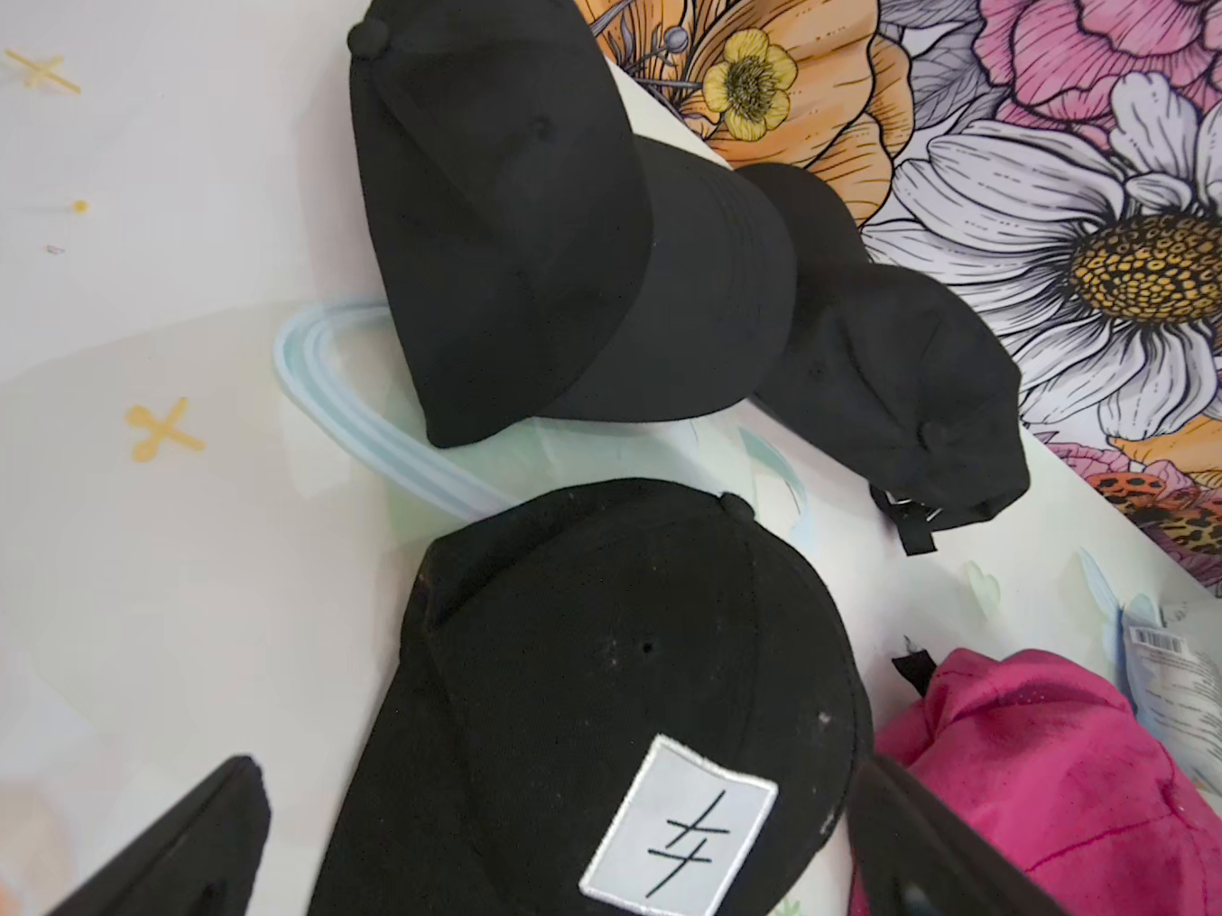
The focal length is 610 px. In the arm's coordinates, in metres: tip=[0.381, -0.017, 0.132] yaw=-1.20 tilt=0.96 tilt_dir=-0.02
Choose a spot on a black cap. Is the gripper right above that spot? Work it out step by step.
Black cap: at (587, 264)
Spot straight below the gripper: (388, 753)
Error right in the picture: about 0.046 m
Error up in the picture: about 0.159 m
Picture right, in the arm's axes = (cos(yaw), sin(yaw)) = (cos(-1.20), sin(-1.20)) = (0.362, -0.932)
Picture up, in the arm's axes = (-sin(yaw), cos(yaw)) = (0.932, 0.362)
Move = error right * picture right + error up * picture up = 0.046 * (0.362, -0.932) + 0.159 * (0.932, 0.362) = (0.165, 0.015) m
Goal = tip + move = (0.381, -0.017) + (0.165, 0.015) = (0.546, -0.002) m
Length of the move = sqrt(0.165^2 + 0.015^2) = 0.166 m
Lined up (within 0.02 m)? 0.166 >= 0.02, so no
